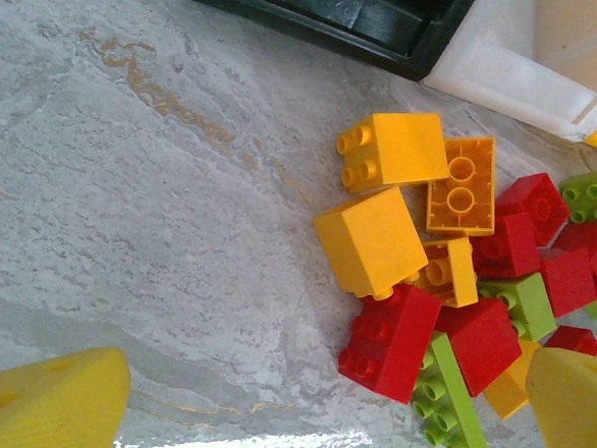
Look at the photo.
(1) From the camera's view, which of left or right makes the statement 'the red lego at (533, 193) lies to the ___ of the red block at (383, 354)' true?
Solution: right
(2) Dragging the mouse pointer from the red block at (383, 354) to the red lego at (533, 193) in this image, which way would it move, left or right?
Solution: right
